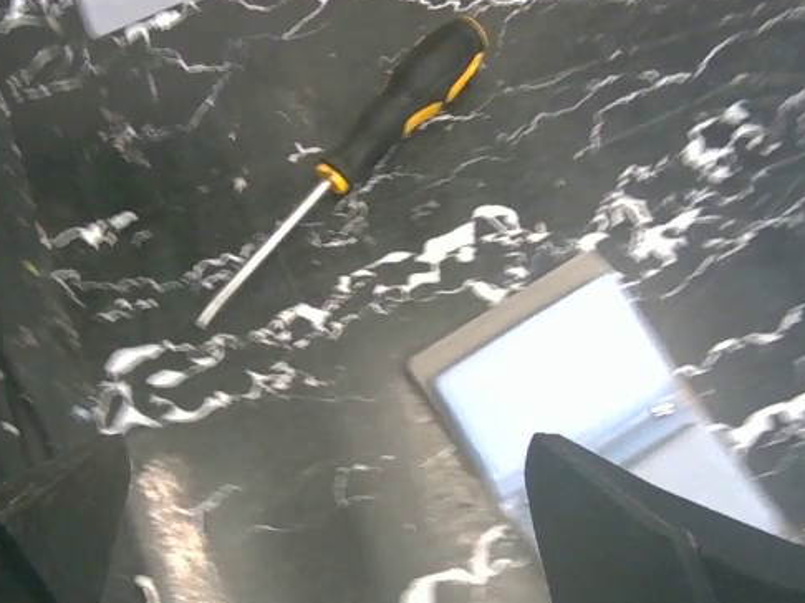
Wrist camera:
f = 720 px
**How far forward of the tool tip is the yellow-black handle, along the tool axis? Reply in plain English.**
0.228 meters.

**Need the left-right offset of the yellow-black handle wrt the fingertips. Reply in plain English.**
0.050 meters to the right, approximately.

